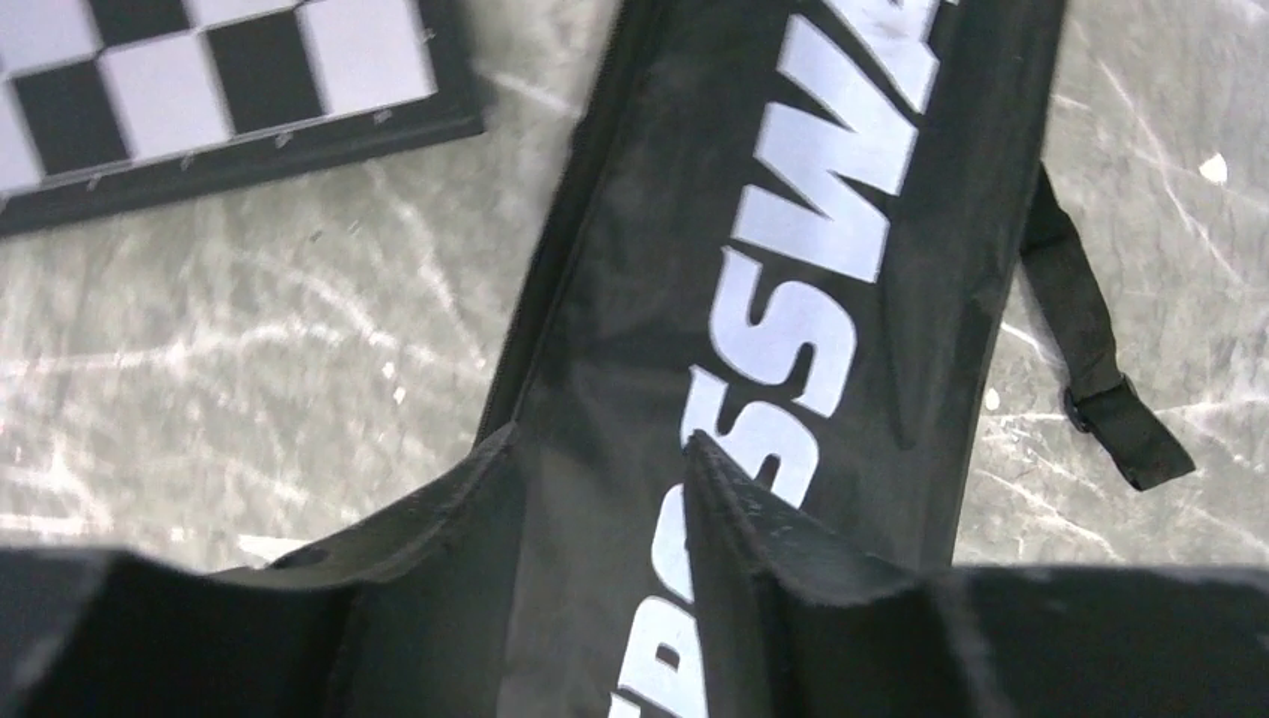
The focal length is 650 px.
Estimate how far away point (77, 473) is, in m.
0.268
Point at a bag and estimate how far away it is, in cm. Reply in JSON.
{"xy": [777, 255], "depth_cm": 21.2}
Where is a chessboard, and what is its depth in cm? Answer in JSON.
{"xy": [178, 97], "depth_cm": 21.5}
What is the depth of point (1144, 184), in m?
0.224
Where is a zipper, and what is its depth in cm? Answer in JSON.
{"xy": [623, 66], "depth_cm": 20.7}
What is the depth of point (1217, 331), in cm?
23.3
